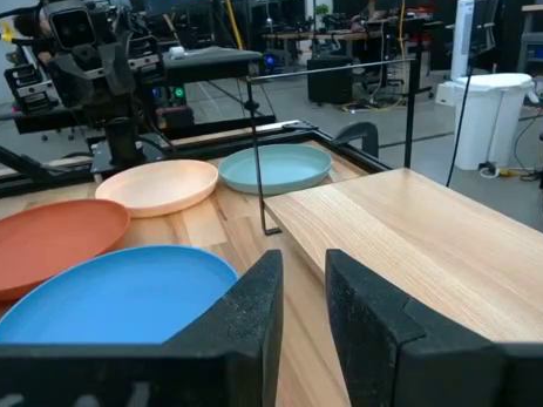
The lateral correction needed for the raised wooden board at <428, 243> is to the right.
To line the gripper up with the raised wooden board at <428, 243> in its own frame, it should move 13.2 cm right and 10.6 cm down.
